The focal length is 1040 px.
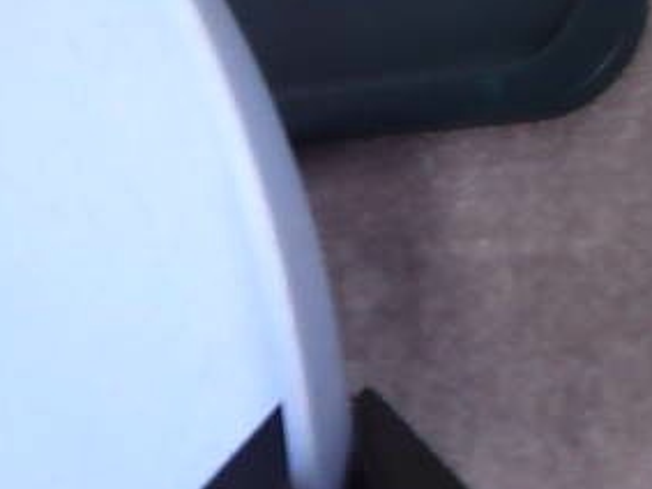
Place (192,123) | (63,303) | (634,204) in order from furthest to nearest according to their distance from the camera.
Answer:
(634,204), (63,303), (192,123)

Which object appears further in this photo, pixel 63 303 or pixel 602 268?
pixel 602 268

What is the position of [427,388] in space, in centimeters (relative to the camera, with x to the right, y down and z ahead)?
(2.2, 3.1, 22.4)

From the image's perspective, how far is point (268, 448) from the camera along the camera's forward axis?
10.6 cm

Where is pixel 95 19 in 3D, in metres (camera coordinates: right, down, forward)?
(-0.032, -0.031, 0.142)

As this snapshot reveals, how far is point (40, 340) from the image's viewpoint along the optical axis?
0.167 m

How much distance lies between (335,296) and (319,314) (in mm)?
139

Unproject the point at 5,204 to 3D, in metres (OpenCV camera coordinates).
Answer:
(-0.052, -0.007, 0.168)

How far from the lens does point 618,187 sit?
0.685 feet

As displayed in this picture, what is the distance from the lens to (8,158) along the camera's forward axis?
0.543 feet

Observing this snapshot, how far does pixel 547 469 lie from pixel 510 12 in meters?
0.094

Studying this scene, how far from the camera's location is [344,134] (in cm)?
23.6

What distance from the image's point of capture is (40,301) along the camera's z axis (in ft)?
0.545

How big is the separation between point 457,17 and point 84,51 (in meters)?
0.103

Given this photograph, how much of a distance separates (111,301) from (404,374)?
9.1cm

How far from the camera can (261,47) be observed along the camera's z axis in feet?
0.817

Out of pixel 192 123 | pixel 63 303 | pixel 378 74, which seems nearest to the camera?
pixel 192 123

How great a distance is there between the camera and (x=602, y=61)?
0.206m

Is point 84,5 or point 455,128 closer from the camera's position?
point 84,5

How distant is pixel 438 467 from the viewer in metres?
0.103

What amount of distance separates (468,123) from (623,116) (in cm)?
3.2

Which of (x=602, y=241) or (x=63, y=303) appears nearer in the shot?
(x=63, y=303)
